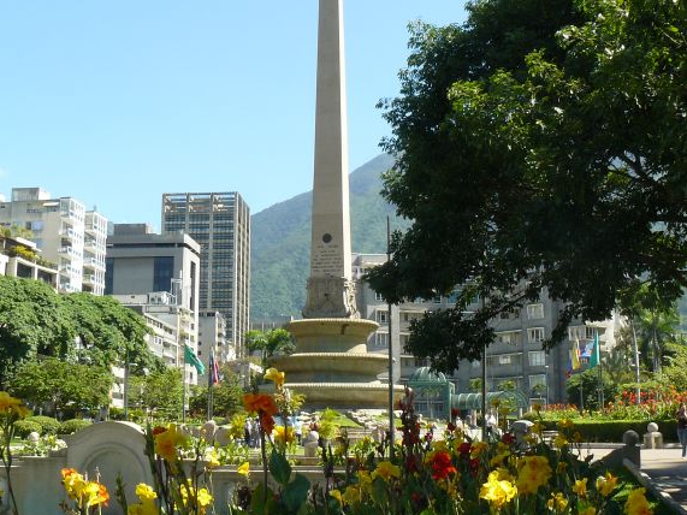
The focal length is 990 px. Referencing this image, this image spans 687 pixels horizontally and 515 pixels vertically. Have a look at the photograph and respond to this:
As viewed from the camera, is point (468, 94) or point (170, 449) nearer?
point (170, 449)

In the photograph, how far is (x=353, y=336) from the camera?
33.5 metres

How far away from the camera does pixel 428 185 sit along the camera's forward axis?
17.5 meters

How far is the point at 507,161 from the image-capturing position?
49.2 feet

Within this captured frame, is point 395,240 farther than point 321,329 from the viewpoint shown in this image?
No

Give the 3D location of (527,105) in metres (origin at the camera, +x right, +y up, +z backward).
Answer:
(2.70, 2.24, -14.51)

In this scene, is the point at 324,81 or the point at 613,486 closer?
the point at 613,486

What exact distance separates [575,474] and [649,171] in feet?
29.9

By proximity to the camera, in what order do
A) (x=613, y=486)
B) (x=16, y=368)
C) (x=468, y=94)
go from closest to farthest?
1. (x=613, y=486)
2. (x=468, y=94)
3. (x=16, y=368)

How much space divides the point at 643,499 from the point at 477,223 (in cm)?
1378

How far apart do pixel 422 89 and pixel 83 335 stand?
47.0 metres

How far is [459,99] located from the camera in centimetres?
1547

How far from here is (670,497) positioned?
47.0ft

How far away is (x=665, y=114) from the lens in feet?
36.5

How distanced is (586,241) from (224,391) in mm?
54279

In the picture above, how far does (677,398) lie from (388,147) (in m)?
21.9

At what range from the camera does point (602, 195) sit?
51.9 ft

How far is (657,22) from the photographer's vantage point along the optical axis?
1163 cm

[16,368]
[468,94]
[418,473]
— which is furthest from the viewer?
[16,368]

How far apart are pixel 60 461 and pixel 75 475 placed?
51.0ft

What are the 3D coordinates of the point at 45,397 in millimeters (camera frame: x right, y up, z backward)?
(-15362, -7216, -50560)

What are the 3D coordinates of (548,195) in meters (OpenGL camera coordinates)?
(3.04, 0.92, -14.69)

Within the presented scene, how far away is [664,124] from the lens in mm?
11210
